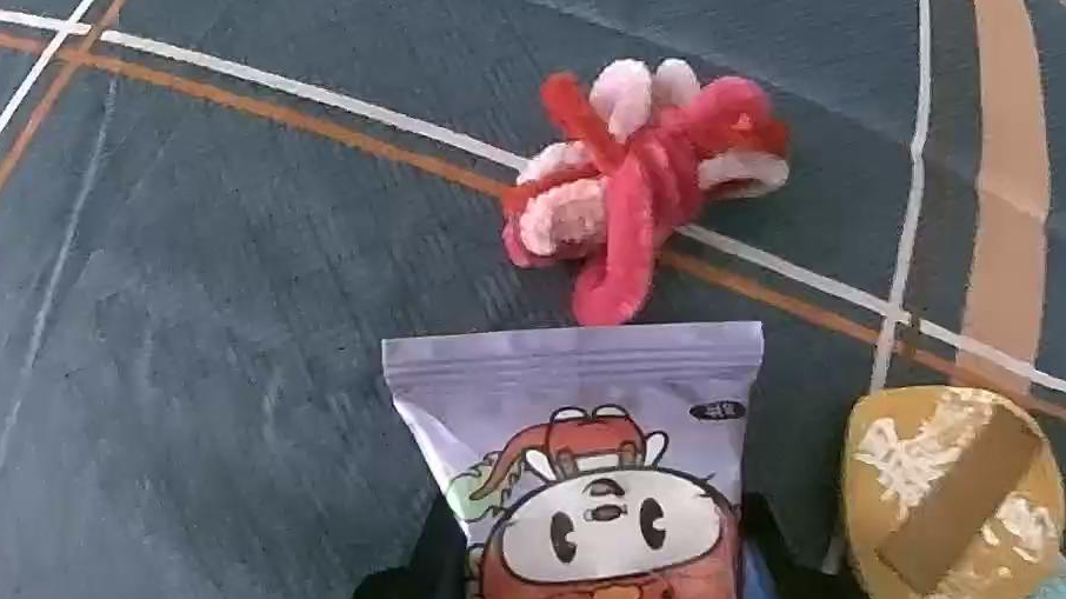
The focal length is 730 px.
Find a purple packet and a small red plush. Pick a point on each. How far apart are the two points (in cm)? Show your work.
Purple packet: pixel (580, 452), depth ≈ 11.0 cm
Small red plush: pixel (658, 144), depth ≈ 12.3 cm
Offset in the image plane ≈ 5.3 cm
Depth offset = 12.3 - 11.0 = 1.3 cm
Total distance = √(offset in the image plane² + depth offset²) = √(5.3² + 1.3²) = 5.5 cm
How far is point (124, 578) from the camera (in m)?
0.106
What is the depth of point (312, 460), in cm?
12.0
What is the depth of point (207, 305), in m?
0.121
